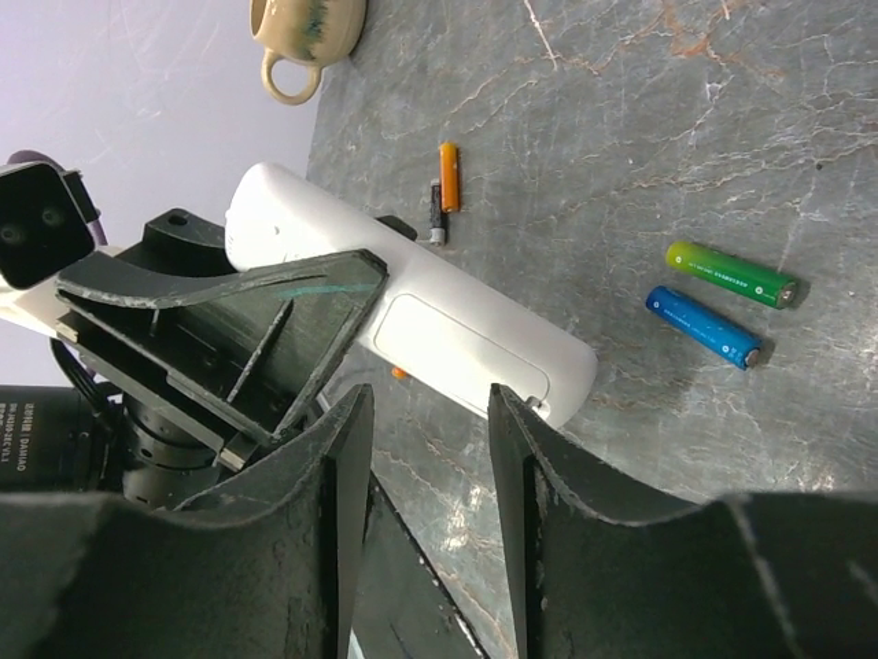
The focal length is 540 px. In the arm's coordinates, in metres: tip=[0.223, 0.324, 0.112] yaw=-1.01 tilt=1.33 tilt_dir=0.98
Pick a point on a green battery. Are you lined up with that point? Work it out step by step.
Green battery: pixel (751, 280)
Going straight down, the gripper lands at: (574, 402)
Offset right in the picture ≈ 0.045 m
Offset up in the picture ≈ 0.036 m
Picture right, in the arm's axes = (cos(yaw), sin(yaw)) = (cos(-1.01), sin(-1.01)) = (0.532, -0.847)
Picture up, in the arm's axes = (-sin(yaw), cos(yaw)) = (0.847, 0.532)
Move = offset right × picture right + offset up × picture up = 0.045 × (0.532, -0.847) + 0.036 × (0.847, 0.532) = (0.054, -0.019) m
Target = tip + move = (0.223, 0.324) + (0.054, -0.019) = (0.277, 0.305) m
Length of the move = √(0.054² + (-0.019)²) = 0.057 m
Lined up (within 0.02 m)? 0.057 ≥ 0.02, so no
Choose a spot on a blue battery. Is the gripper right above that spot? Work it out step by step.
Blue battery: pixel (693, 319)
Going straight down, the gripper lands at: (574, 402)
Offset right in the picture ≈ 0.023 m
Offset up in the picture ≈ 0.028 m
Picture right, in the arm's axes = (cos(yaw), sin(yaw)) = (cos(-1.01), sin(-1.01)) = (0.532, -0.847)
Picture up, in the arm's axes = (-sin(yaw), cos(yaw)) = (0.847, 0.532)
Move = offset right × picture right + offset up × picture up = 0.023 × (0.532, -0.847) + 0.028 × (0.847, 0.532) = (0.036, -0.005) m
Target = tip + move = (0.223, 0.324) + (0.036, -0.005) = (0.259, 0.319) m
Length of the move = √(0.036² + (-0.005)²) = 0.036 m
Lined up (within 0.02 m)? 0.036 ≥ 0.02, so no
